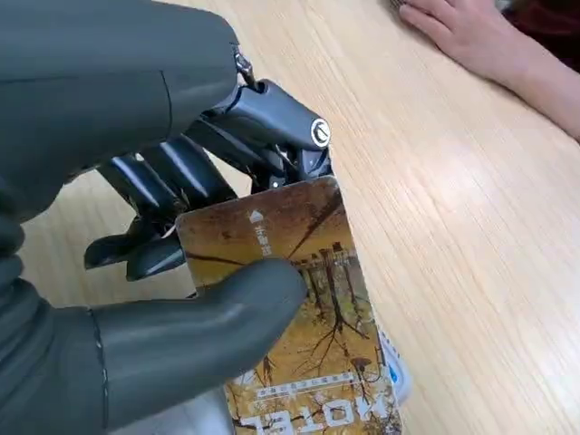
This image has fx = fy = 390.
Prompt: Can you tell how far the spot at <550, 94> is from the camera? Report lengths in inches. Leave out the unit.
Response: 16.8

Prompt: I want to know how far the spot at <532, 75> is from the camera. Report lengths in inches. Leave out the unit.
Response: 16.6

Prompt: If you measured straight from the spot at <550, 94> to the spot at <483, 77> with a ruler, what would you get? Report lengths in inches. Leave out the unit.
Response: 2.9

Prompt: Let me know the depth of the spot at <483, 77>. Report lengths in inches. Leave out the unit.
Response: 17.9

